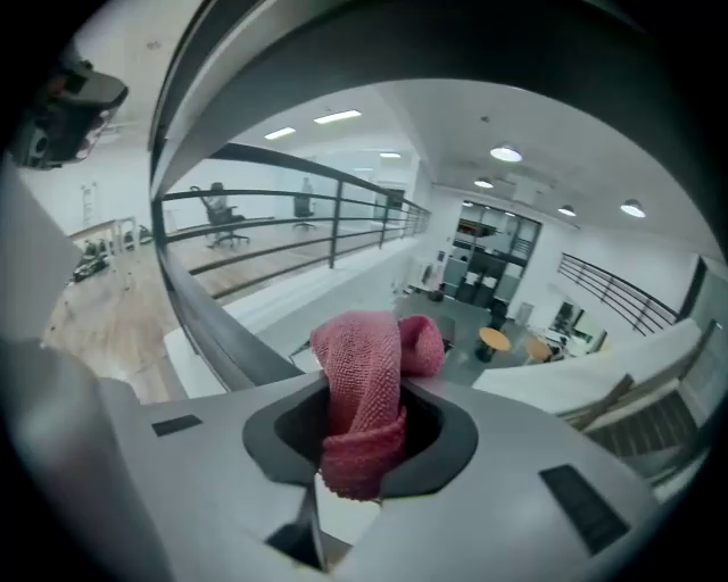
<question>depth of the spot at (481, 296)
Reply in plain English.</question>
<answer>Estimated at 7.16 m.</answer>
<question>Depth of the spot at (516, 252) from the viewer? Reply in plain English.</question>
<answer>Maybe 5.89 m.</answer>
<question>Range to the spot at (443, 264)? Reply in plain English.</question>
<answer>It's about 7.29 m away.</answer>
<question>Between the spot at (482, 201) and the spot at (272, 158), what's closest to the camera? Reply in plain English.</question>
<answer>The spot at (272, 158), by the look of it.</answer>
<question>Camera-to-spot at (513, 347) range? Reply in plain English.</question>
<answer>The camera is 4.92 m from the spot at (513, 347).</answer>
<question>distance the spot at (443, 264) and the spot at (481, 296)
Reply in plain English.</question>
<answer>I get 2.47 m.</answer>
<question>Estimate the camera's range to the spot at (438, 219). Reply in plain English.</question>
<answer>About 6.80 m.</answer>
